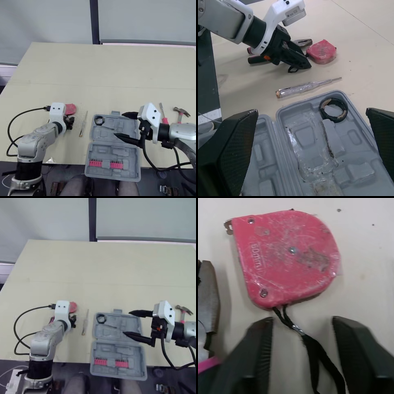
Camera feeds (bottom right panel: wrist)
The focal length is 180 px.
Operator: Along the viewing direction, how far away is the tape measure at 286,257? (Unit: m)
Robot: Roughly 0.108 m.
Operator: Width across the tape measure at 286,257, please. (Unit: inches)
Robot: Roughly 2.4 in.
